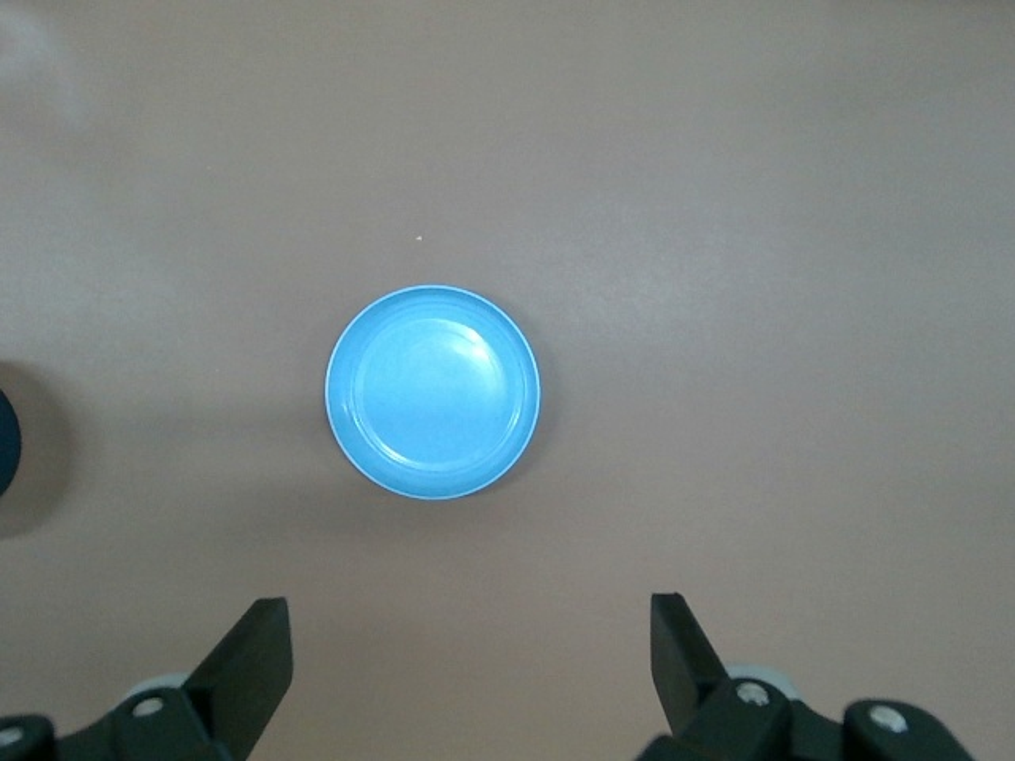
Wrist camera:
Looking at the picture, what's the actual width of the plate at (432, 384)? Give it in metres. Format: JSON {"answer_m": 0.197}
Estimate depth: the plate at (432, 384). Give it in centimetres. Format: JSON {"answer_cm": 57.5}
